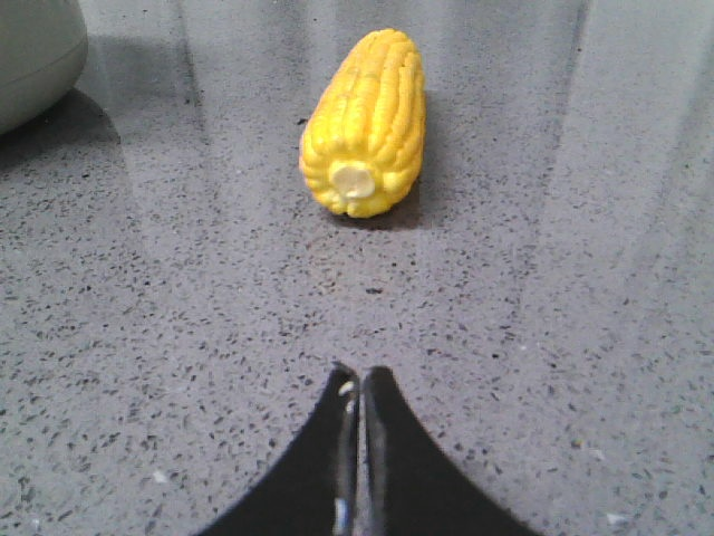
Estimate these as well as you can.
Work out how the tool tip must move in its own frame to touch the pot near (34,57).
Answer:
166 mm to the left; 67 mm up; 205 mm forward
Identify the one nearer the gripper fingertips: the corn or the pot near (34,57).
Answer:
The corn
